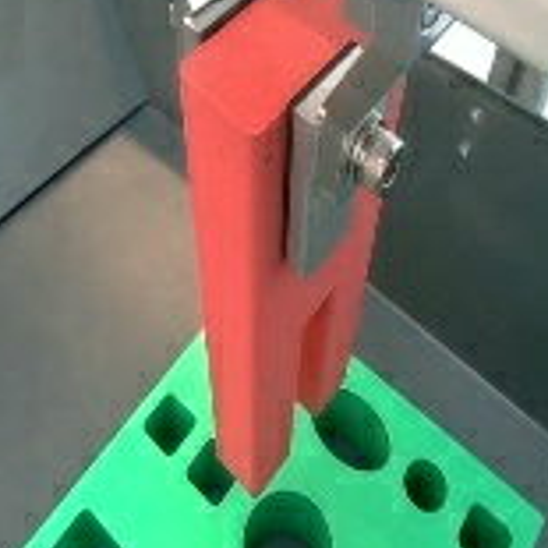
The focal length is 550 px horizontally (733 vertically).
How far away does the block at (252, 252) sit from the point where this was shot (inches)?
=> 5.2 in
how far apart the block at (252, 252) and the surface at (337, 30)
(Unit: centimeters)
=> 4.2 cm
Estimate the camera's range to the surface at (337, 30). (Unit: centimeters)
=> 12.4 cm
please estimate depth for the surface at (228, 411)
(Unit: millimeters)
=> 196 mm
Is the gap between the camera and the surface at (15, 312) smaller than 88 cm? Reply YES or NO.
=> YES
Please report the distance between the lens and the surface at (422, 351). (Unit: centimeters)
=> 44.9 cm
